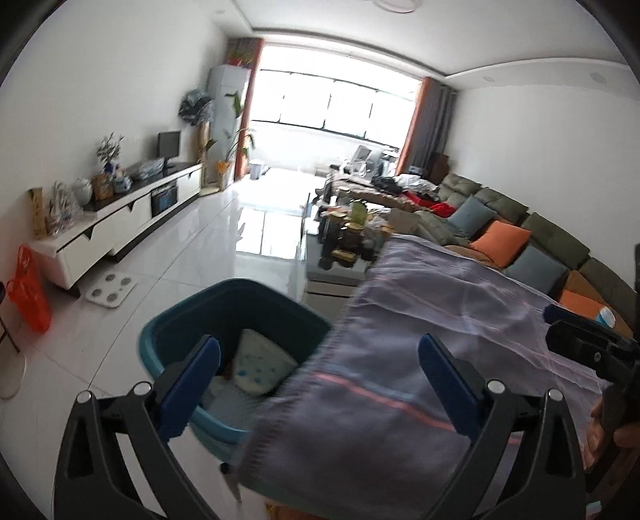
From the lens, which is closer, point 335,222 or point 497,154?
point 335,222

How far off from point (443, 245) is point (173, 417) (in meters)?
1.99

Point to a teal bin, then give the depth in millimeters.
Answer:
[180, 320], 272 millimeters

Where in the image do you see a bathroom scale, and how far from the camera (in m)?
(112,289), 1.039 m

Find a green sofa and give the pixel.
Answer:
(539,239)

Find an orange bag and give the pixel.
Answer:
[29, 288]

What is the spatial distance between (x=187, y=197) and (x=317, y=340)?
2.50m

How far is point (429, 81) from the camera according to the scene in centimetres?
270.2

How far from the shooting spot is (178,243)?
1.66 meters

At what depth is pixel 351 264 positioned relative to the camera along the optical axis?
3.441ft

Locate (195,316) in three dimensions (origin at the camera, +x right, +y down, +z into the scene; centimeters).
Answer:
(-16.7, 6.6, 29.4)

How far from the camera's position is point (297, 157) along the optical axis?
175.47 inches

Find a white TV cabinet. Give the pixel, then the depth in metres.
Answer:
(119, 223), 1.202 metres

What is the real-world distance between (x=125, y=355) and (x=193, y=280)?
65.6 cm

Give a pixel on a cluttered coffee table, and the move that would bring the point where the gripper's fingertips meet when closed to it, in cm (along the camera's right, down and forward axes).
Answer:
(352,236), offset (14.5, -17.2, 98.9)

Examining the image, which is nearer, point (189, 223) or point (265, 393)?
point (265, 393)

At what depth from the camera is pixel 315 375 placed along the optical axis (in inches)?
6.75

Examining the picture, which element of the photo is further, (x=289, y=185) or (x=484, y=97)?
(x=289, y=185)

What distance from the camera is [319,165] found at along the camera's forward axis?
450.6 cm

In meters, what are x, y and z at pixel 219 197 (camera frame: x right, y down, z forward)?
(-1.220, -0.837, 2.712)

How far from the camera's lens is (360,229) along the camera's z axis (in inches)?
44.17

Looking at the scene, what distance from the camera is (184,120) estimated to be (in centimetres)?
217.7

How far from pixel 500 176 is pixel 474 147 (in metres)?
0.73
